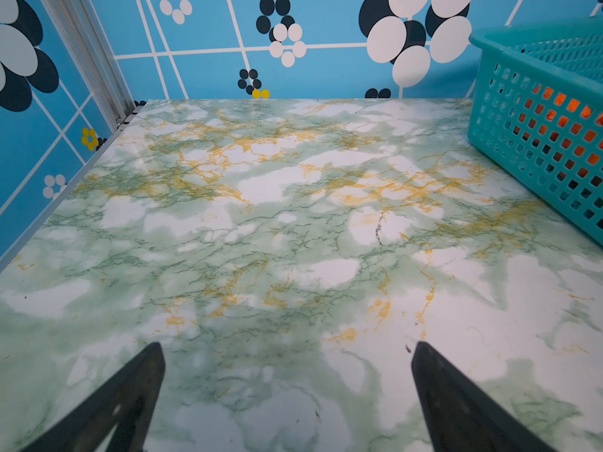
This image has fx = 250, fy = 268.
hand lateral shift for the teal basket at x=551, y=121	0.232 metres right
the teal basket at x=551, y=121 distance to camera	0.219 metres
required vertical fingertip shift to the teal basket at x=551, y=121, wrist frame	0.055 metres up
